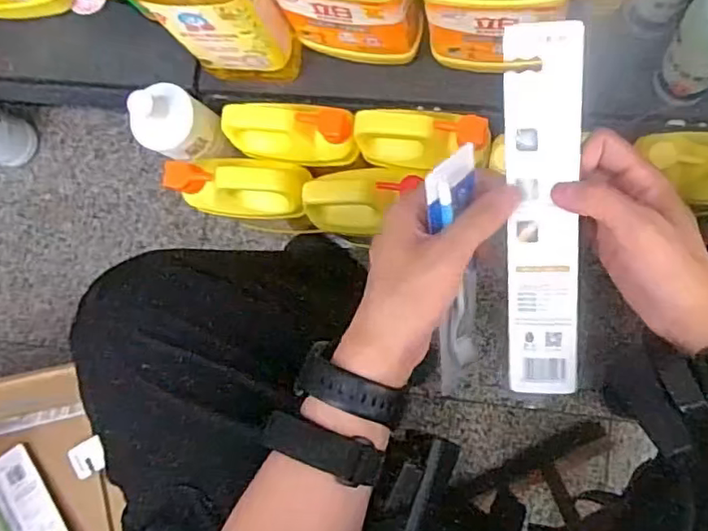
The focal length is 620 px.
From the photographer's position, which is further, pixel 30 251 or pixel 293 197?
pixel 30 251

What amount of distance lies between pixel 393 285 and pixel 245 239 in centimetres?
60.8

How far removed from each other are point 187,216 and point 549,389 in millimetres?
683

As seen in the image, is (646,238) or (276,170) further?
(276,170)

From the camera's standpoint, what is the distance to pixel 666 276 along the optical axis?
1.081 feet

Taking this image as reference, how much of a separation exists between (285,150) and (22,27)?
1.373 ft

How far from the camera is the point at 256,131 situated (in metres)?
0.721

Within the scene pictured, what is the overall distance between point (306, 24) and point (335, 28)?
1.98 inches

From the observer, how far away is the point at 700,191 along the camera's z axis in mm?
608

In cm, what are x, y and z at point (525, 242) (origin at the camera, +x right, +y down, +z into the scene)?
(11.1, -1.4, 38.8)

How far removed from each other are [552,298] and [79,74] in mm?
791

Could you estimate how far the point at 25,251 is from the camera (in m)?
0.988

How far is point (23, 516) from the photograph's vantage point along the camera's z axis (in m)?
0.915

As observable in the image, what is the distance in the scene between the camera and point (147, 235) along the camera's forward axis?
3.135ft

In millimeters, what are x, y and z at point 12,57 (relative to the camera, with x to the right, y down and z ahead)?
(-443, -273, 889)

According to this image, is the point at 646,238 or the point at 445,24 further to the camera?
the point at 445,24

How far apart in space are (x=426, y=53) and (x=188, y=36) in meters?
0.264

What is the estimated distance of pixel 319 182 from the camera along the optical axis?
0.692 metres

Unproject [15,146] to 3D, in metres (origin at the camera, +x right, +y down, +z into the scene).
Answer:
(-0.479, -0.168, 0.962)

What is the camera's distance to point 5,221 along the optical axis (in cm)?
98.8

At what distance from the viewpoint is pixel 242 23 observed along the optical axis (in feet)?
2.154

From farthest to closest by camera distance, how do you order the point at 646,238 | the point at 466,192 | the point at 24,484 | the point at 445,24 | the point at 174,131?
the point at 24,484
the point at 174,131
the point at 445,24
the point at 466,192
the point at 646,238

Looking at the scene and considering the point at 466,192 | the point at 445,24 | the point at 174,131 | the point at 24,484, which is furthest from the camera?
the point at 24,484
